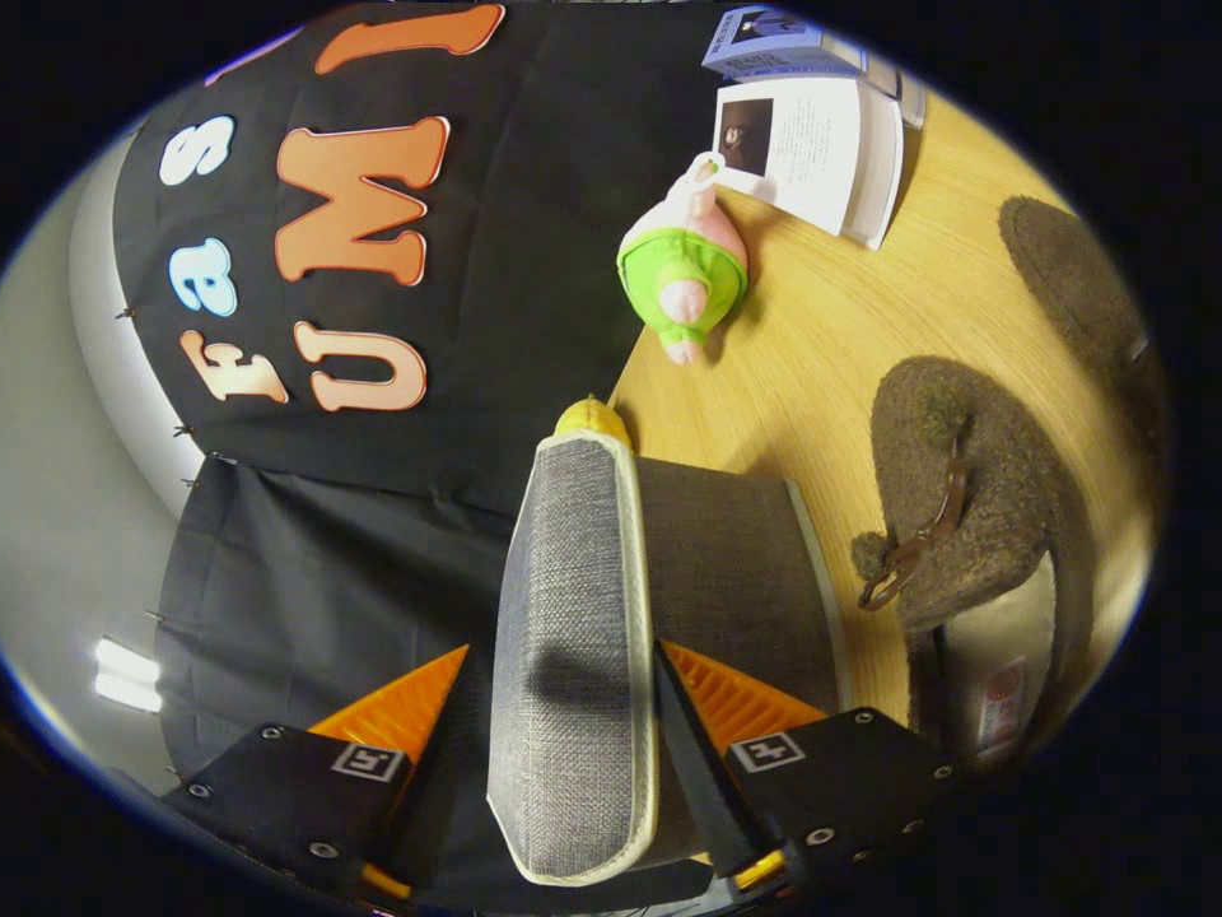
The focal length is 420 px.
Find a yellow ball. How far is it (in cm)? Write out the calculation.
Position in the image: (586, 415)
Endpoints: (563, 413), (624, 425)
Size in pixels = sqrt((624 - 563)**2 + (425 - 413)**2) = 62 px
Real size ~ 8.6 cm
Depth = focal length * real size / size in pixels = 420 * 8.6 / 62 = 58.3 cm
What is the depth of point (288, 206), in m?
0.441
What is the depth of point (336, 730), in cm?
7.6
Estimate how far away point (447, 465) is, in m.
1.059
